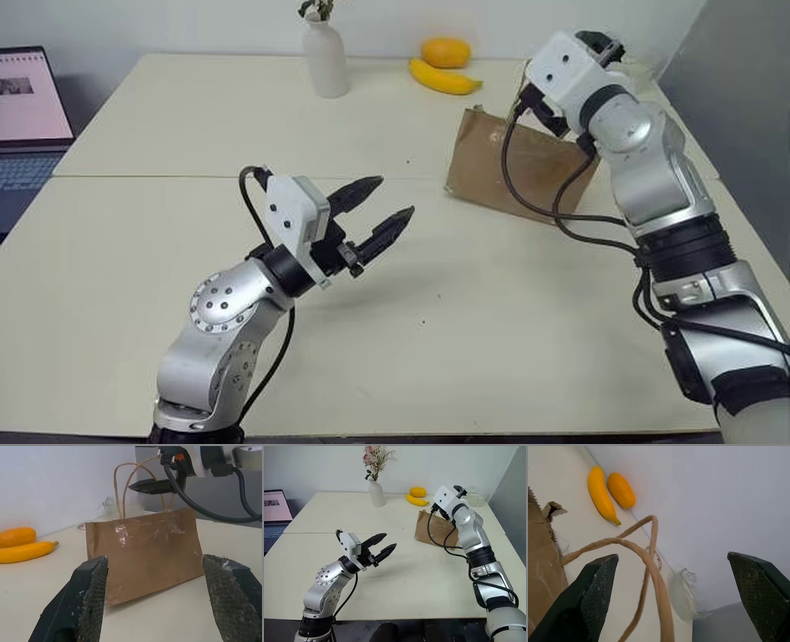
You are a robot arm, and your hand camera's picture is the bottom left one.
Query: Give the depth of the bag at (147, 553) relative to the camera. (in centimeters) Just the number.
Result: 33.0
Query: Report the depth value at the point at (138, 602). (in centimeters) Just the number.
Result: 32.1
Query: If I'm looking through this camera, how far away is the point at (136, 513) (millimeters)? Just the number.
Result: 756
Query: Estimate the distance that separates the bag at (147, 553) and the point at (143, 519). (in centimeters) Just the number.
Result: 5.5
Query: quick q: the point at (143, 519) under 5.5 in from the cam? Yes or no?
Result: No
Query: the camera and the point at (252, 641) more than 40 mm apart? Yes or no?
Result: Yes
